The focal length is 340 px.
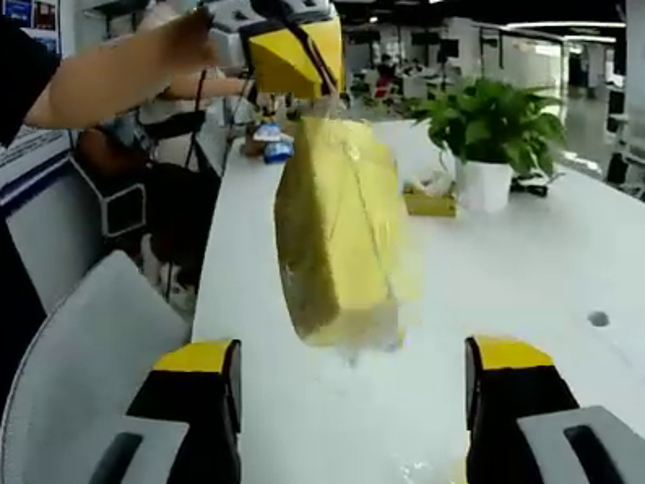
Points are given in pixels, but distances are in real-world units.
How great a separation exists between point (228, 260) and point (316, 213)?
1.944 ft

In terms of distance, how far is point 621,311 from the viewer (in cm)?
39.7

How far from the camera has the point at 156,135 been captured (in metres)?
1.157

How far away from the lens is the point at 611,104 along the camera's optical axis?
10.941 feet

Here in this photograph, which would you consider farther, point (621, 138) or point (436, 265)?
point (621, 138)

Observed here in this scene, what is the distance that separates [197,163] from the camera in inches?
47.73

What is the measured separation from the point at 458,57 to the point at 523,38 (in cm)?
122.2

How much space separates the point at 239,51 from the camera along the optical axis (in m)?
0.155

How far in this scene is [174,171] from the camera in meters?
1.185

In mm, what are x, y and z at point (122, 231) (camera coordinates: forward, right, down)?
(1795, -1186, -22)

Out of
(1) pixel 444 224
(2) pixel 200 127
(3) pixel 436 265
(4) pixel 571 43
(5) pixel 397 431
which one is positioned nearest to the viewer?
(5) pixel 397 431

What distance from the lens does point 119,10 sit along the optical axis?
1.900m

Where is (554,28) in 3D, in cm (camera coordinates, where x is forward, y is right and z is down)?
(385.4, 381.9, -339.1)

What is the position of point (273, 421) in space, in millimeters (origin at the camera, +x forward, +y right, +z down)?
(362, -59, 212)

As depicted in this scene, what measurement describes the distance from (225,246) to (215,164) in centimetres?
59.3

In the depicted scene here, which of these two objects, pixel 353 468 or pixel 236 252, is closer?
pixel 353 468

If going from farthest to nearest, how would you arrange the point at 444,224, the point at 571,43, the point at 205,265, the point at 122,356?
the point at 571,43 > the point at 444,224 > the point at 205,265 > the point at 122,356

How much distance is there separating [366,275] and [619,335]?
20.29 inches

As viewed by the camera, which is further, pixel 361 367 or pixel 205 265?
pixel 205 265

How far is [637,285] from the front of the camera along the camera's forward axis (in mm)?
432

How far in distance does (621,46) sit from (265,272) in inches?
227.25

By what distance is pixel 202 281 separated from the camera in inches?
24.30

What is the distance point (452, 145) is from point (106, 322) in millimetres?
767
